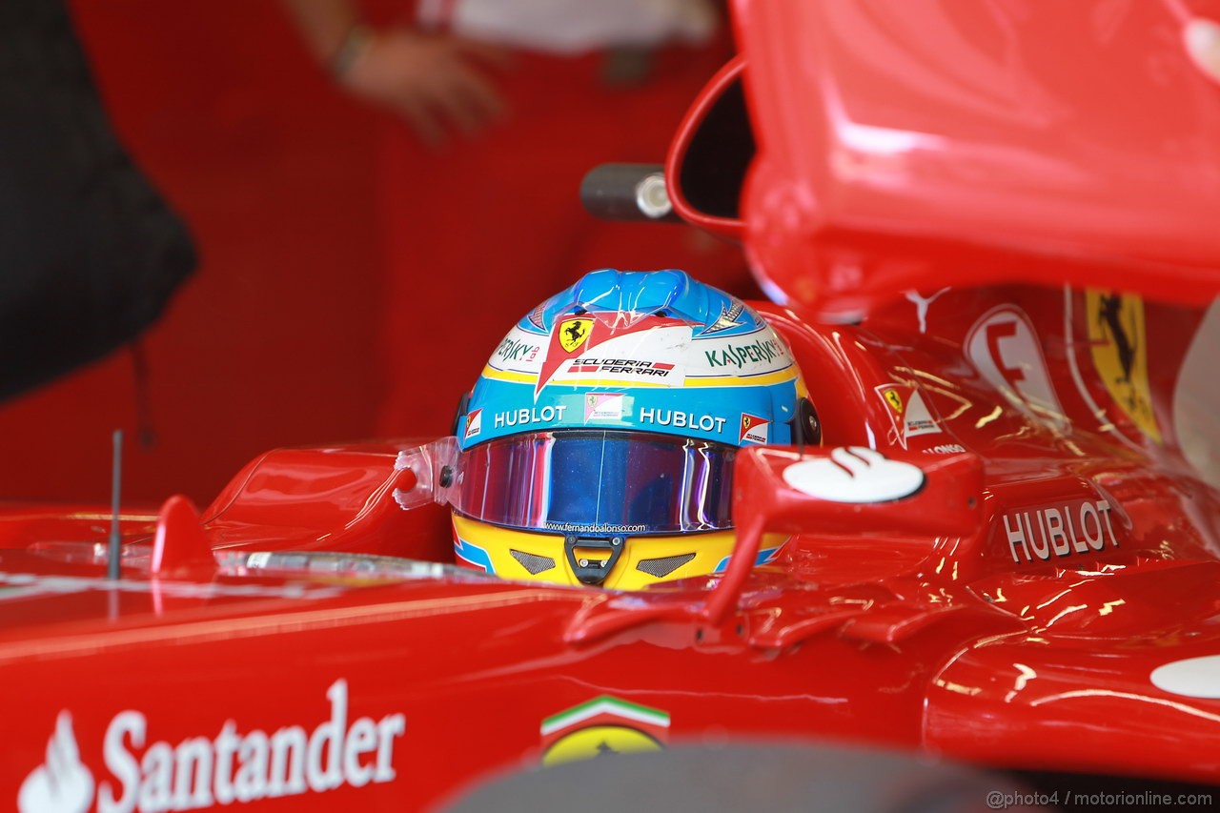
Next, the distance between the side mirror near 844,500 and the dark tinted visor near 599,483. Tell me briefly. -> Roughly 1 foot in a straight line.
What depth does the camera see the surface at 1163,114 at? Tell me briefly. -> 4 feet from the camera.
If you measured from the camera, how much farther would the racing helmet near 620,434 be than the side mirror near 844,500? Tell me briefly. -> 1 foot behind.
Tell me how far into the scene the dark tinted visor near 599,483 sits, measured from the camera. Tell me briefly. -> Somewhere near 6 feet.
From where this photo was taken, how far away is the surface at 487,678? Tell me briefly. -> Depth: 5 feet.
